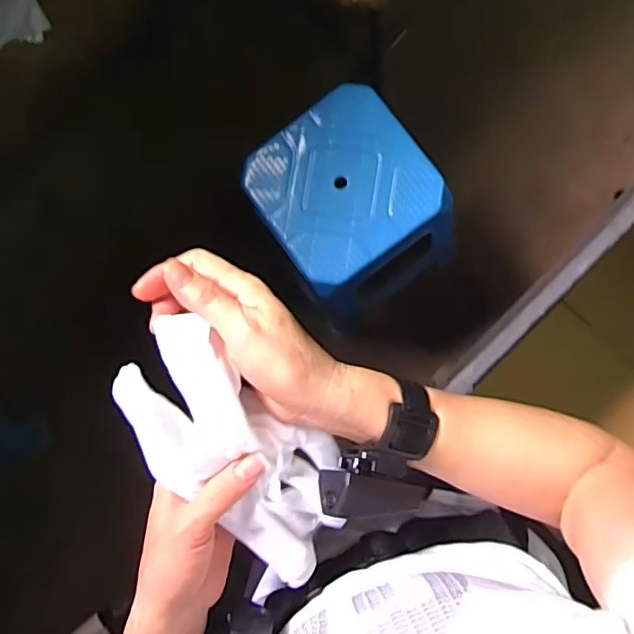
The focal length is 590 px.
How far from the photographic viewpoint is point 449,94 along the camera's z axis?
1344mm

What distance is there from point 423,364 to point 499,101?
607 mm

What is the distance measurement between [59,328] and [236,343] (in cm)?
143.0

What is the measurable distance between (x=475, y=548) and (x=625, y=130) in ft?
4.060

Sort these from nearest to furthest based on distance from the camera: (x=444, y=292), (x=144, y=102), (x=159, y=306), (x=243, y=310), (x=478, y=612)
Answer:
(x=478, y=612)
(x=243, y=310)
(x=159, y=306)
(x=444, y=292)
(x=144, y=102)

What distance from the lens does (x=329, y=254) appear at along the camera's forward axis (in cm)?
96.8

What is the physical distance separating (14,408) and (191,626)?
55.59 inches

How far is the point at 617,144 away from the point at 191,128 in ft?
3.350

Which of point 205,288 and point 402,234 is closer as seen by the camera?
point 205,288

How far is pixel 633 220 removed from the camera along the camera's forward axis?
71.6 cm

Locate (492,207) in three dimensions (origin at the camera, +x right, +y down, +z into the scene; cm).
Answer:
(37.4, -23.3, 125.6)

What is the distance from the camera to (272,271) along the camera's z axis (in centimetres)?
158.3

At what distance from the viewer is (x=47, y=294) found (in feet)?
5.195

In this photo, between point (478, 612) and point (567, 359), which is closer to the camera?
point (478, 612)

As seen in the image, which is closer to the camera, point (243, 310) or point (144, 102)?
point (243, 310)

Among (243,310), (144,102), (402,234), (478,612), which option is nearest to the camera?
(478,612)

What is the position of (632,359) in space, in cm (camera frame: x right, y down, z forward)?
(60.2, 8.1, 112.5)

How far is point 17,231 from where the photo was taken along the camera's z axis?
4.889 ft

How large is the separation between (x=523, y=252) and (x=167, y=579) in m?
1.075

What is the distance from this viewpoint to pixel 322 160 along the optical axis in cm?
99.6

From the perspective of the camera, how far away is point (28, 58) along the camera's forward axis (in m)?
1.332

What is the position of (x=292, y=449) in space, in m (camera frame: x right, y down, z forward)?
(-0.016, 0.089, 0.396)

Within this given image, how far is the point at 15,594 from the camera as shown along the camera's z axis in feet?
5.325
